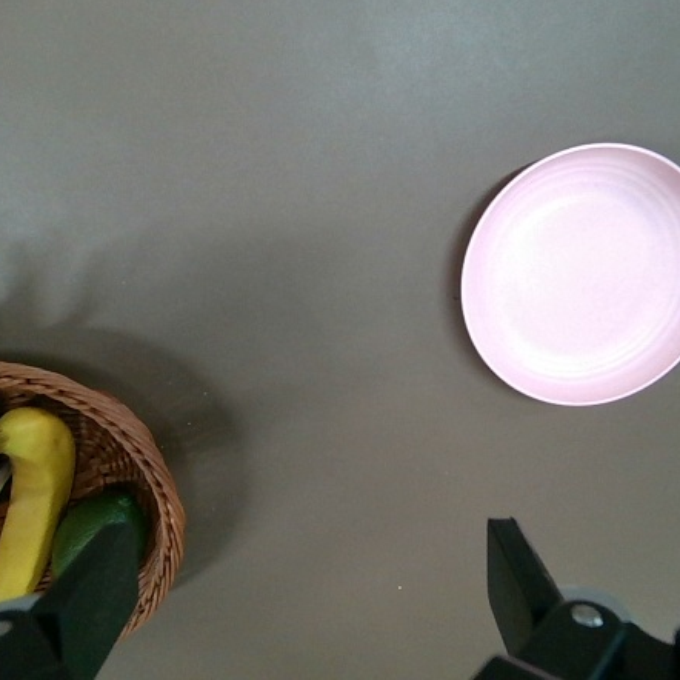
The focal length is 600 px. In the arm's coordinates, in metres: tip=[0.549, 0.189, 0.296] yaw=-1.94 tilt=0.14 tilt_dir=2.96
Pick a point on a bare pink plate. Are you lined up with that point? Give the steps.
Bare pink plate: at (596, 257)
Where the gripper would land: (322, 294)
Error right in the picture ~ 0.208 m
Error up in the picture ~ 0.025 m
Picture right, in the arm's axes = (cos(yaw), sin(yaw)) = (cos(-1.94), sin(-1.94)) = (-0.361, -0.933)
Picture up, in the arm's axes = (-sin(yaw), cos(yaw)) = (0.933, -0.361)
Move = error right * picture right + error up * picture up = 0.208 * (-0.361, -0.933) + 0.025 * (0.933, -0.361) = (-0.052, -0.203) m
Goal = tip + move = (0.549, 0.189) + (-0.052, -0.203) = (0.497, -0.014) m
Length of the move = sqrt((-0.052)**2 + (-0.203)**2) = 0.210 m
Lined up (within 0.02 m)? 0.210 >= 0.02, so no
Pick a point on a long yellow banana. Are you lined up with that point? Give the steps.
Long yellow banana: at (31, 437)
Where the gripper would land: (322, 294)
Error right in the picture ~ -0.191 m
Error up in the picture ~ -0.074 m
Picture right, in the arm's axes = (cos(yaw), sin(yaw)) = (cos(-1.94), sin(-1.94)) = (-0.361, -0.933)
Picture up, in the arm's axes = (-sin(yaw), cos(yaw)) = (0.933, -0.361)
Move = error right * picture right + error up * picture up = -0.191 * (-0.361, -0.933) + (-0.074) * (0.933, -0.361) = (0.000, 0.205) m
Goal = tip + move = (0.549, 0.189) + (0.000, 0.205) = (0.549, 0.394) m
Length of the move = sqrt(0.000**2 + 0.205**2) = 0.205 m
Lined up (within 0.02 m)? 0.205 >= 0.02, so no
